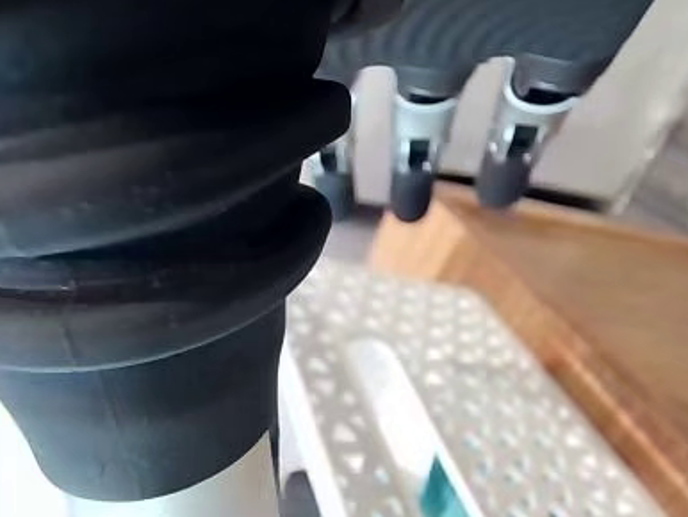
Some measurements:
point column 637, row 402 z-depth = 24.1 centimetres.
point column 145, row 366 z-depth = 6.1 centimetres.
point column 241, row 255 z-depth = 6.1 centimetres.
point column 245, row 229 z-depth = 6.2 centimetres.
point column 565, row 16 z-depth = 7.7 centimetres.
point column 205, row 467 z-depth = 7.6 centimetres.
